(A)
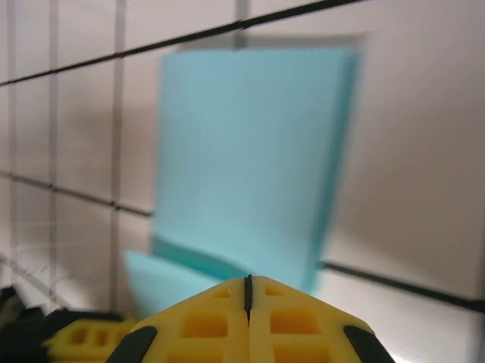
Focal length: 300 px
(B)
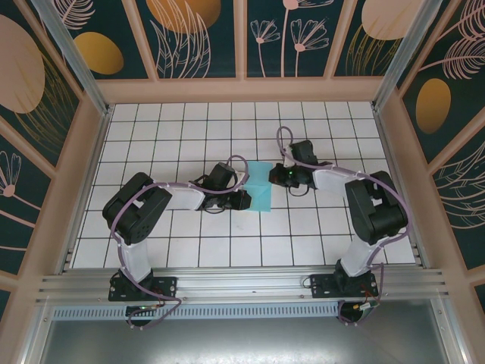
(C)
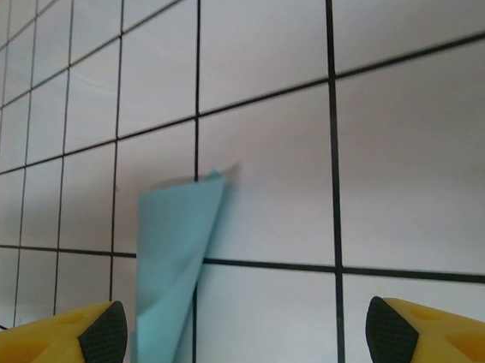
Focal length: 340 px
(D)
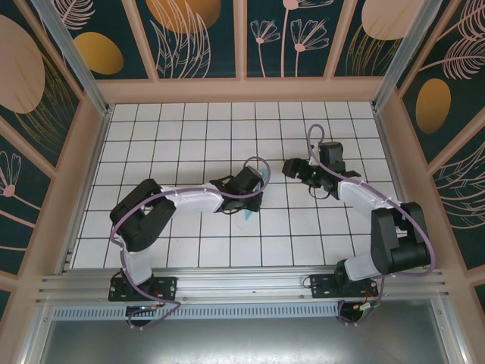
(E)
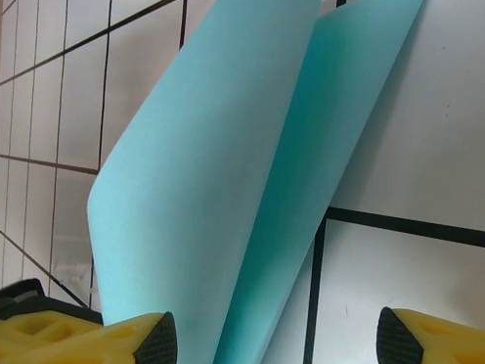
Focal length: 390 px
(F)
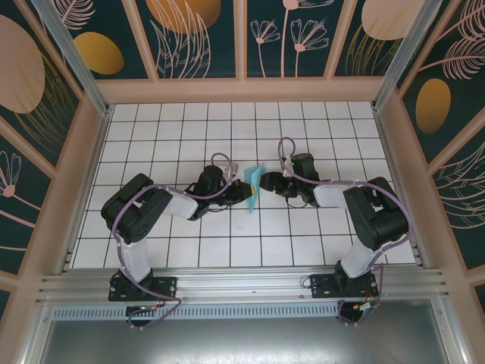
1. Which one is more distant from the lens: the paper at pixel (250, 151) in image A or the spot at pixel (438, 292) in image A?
I think the paper at pixel (250, 151) in image A.
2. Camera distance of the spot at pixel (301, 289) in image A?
12.4 cm from the camera.
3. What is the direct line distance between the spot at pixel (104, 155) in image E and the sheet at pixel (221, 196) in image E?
My estimate is 18.4 cm.
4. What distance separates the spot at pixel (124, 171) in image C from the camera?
28.7 cm, roughly.
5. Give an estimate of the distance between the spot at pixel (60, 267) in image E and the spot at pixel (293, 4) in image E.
~30.9 cm
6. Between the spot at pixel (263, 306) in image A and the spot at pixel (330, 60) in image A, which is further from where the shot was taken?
The spot at pixel (330, 60) in image A is deeper.
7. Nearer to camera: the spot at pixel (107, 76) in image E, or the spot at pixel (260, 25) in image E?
Pretty sure it's the spot at pixel (260, 25) in image E.
